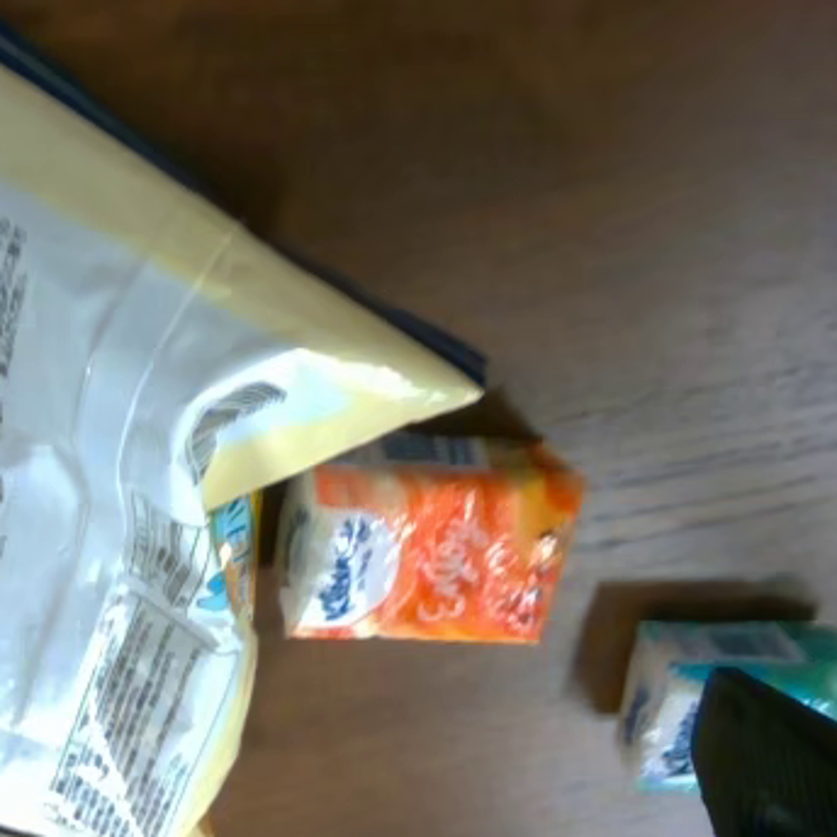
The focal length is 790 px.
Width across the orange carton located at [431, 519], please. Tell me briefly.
Roughly 7.6 centimetres.

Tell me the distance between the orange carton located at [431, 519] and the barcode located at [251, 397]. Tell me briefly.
Looks like 7.0 centimetres.

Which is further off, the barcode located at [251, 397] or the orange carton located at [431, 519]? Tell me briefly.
I'd go with the orange carton.

